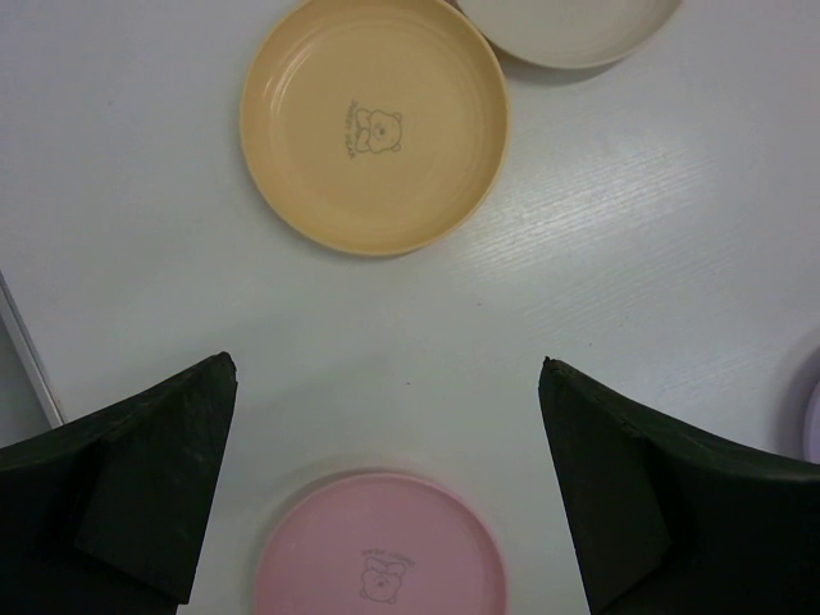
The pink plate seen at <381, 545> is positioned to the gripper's left.
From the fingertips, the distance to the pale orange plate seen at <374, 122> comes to 29.4 cm.
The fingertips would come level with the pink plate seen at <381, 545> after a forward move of 3.2 cm.
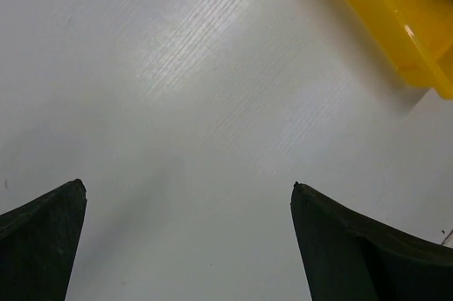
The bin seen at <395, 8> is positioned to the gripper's right.
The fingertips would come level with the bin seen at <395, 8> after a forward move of 23.5 cm.
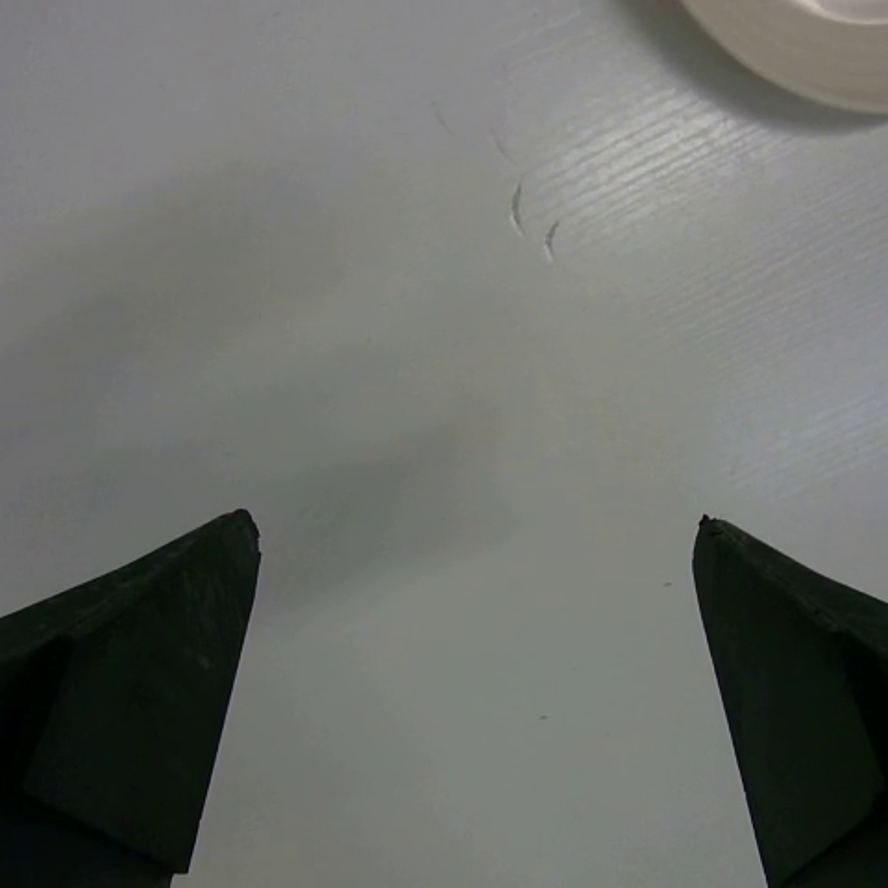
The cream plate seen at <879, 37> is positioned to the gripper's right.
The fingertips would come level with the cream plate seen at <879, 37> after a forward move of 18.1 cm.
